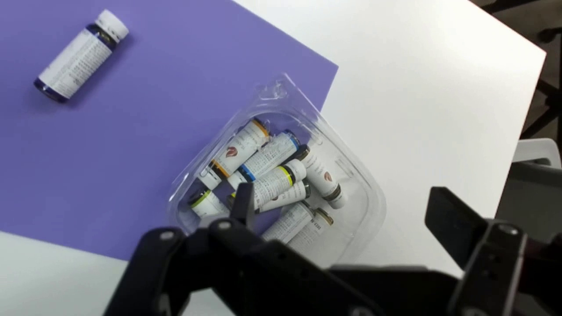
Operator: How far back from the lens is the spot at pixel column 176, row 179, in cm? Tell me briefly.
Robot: Depth: 30.1 cm.
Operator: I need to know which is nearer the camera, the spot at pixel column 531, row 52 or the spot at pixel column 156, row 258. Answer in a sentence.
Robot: Pretty sure it's the spot at pixel column 156, row 258.
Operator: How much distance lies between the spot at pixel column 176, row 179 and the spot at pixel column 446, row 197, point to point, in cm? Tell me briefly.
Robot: roughly 23.4 cm
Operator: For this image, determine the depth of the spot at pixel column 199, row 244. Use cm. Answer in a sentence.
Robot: It's 11.3 cm away.
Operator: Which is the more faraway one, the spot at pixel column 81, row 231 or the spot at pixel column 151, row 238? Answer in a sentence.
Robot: I think the spot at pixel column 81, row 231.
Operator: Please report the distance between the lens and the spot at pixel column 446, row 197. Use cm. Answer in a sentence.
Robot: The spot at pixel column 446, row 197 sits about 14.3 cm away.
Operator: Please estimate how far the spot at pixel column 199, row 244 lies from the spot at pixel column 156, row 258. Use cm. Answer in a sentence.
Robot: I'd say 1.9 cm.
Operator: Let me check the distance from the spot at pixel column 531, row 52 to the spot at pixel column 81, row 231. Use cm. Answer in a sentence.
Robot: It comes to 59.9 cm.
